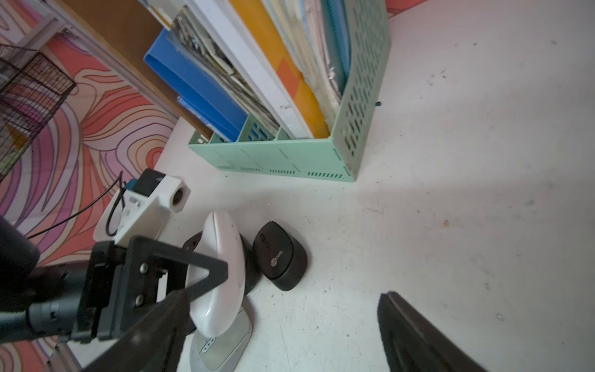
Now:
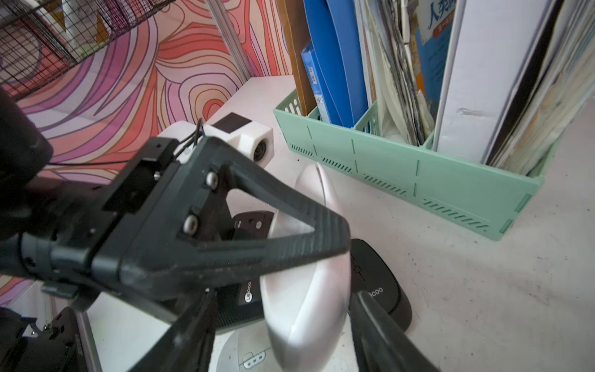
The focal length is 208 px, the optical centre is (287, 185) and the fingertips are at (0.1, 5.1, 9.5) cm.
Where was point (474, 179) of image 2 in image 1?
[309, 149]
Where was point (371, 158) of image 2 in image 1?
[261, 157]
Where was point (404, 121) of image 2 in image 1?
[268, 122]
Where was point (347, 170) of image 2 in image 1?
[258, 170]
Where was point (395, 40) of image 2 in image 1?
[222, 75]
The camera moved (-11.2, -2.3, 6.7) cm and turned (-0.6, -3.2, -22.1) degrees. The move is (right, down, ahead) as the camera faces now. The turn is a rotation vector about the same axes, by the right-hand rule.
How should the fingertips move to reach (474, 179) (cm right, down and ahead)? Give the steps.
Same point in image 1: (309, 149)
Lens distortion: small
Without the rotation = (309, 149) rotated by (0.6, 3.2, 22.1) degrees = (333, 160)
Disparity in x = 333 - 474 = -141 px
Pixels from centre = 333 - 287 = 46 px
Depth = (focal length · move right - pixels from centre · move ahead) / disparity = (208 · (-11.2) - 46 · 6.7) / (-141) = (-2329.6 - 308.2) / (-141) = -2637.8 / (-141) = 18.7 cm
Right of the camera = (x - centre x) · depth / focal length = (474 - 287) · 18.7 / 208 = 16.8 cm
Down from the camera = (y - centre y) · depth / focal length = (179 - 185) · 18.7 / 208 = -0.5 cm
From the fingertips = (right, down, depth) - fingertips = (16.8, -0.5, 18.7) - (0.1, 5.1, 9.5) = (16.7, -5.6, 9.2) cm
Between the fingers? no
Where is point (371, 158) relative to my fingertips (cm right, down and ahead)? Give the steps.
Same point in image 1: (261, 157)
Lens distortion: small
Without the rotation = (261, 157) rotated by (0.6, 3.2, 22.1) degrees = (285, 149)
Disparity in x = 285 - 371 = -86 px
Pixels from centre = 285 - 287 = -2 px
Depth = (focal length · move right - pixels from centre · move ahead) / disparity = (208 · (-11.2) - (-2) · 6.7) / (-86) = (-2329.6 - (-13.4)) / (-86) = -2316.2 / (-86) = 26.9 cm
Right of the camera ≈ 10.9 cm
Down from the camera ≈ -3.3 cm
From the fingertips = (right, down, depth) - fingertips = (10.9, -3.3, 26.9) - (0.1, 5.1, 9.5) = (10.8, -8.4, 17.4) cm
Between the fingers? no
